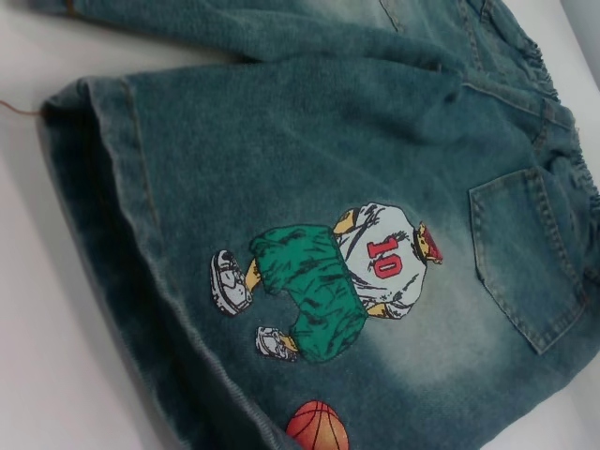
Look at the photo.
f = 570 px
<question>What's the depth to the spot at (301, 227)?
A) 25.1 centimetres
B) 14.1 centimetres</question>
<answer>A)</answer>
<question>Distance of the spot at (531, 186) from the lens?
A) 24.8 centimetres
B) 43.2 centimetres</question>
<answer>B)</answer>
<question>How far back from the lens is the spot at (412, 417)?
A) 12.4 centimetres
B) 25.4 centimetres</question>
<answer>B)</answer>
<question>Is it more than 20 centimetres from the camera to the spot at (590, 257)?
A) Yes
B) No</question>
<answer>A)</answer>
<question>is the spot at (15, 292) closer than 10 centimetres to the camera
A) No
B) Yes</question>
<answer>A)</answer>
